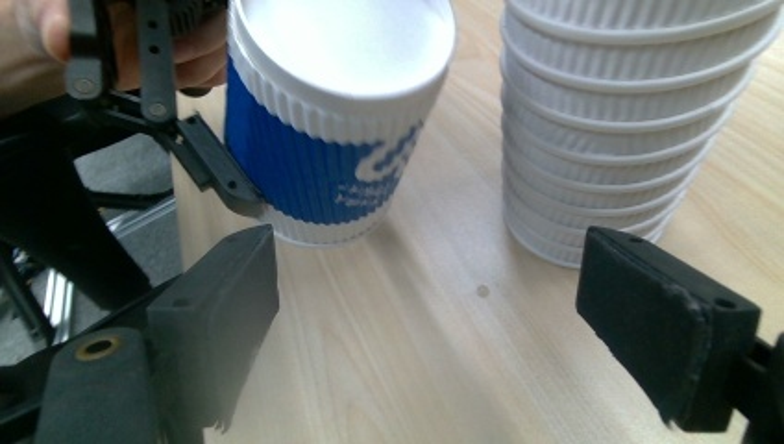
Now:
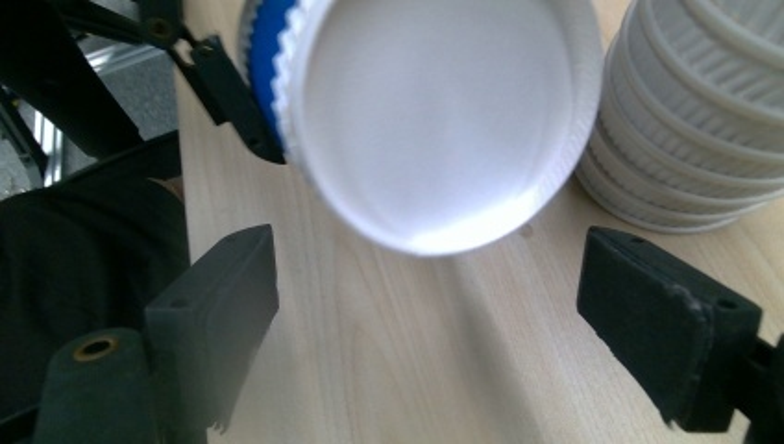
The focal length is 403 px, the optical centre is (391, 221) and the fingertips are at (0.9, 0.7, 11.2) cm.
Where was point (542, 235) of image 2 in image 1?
[497, 292]
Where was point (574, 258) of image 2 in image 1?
[528, 306]
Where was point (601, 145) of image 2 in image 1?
[520, 184]
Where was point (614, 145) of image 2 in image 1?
[529, 184]
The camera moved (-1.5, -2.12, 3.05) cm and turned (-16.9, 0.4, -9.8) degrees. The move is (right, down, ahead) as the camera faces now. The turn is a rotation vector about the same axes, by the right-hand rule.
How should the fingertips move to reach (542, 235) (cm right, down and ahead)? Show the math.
Same point in image 1: (497, 292)
Lens distortion: small
Without the rotation = (497, 292) rotated by (16.9, -0.4, 9.8) degrees = (489, 189)
Parallax in x = 489 - 542 = -53 px
Pixels from centre = 489 - 391 = 98 px
Depth = (focal length · move right - pixels from centre · move ahead) / parallax = (403 · (-1.5) - 98 · 3.05) / (-53) = (-604.5 - 298.9) / (-53) = -903.4 / (-53) = 17.0 cm
Right of the camera = (x - centre x) · depth / focal length = (542 - 391) · 17.0 / 403 = 6.4 cm
Down from the camera = (y - centre y) · depth / focal length = (235 - 221) · 17.0 / 403 = 0.6 cm
From the fingertips = (right, down, depth) - fingertips = (6.4, 0.6, 17.0) - (0.9, 0.7, 11.2) = (5.5, -0.1, 5.8) cm
Between the fingers? no
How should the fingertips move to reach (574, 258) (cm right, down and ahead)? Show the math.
Same point in image 1: (528, 306)
Lens distortion: small
Without the rotation = (528, 306) rotated by (16.9, -0.4, 9.8) degrees = (515, 208)
Parallax in x = 515 - 574 = -59 px
Pixels from centre = 515 - 391 = 124 px
Depth = (focal length · move right - pixels from centre · move ahead) / parallax = (403 · (-1.5) - 124 · 3.05) / (-59) = (-604.5 - 378.2) / (-59) = -982.7 / (-59) = 16.7 cm
Right of the camera = (x - centre x) · depth / focal length = (574 - 391) · 16.7 / 403 = 7.6 cm
Down from the camera = (y - centre y) · depth / focal length = (258 - 221) · 16.7 / 403 = 1.5 cm
From the fingertips = (right, down, depth) - fingertips = (7.6, 1.5, 16.7) - (0.9, 0.7, 11.2) = (6.7, 0.8, 5.5) cm
Between the fingers? no
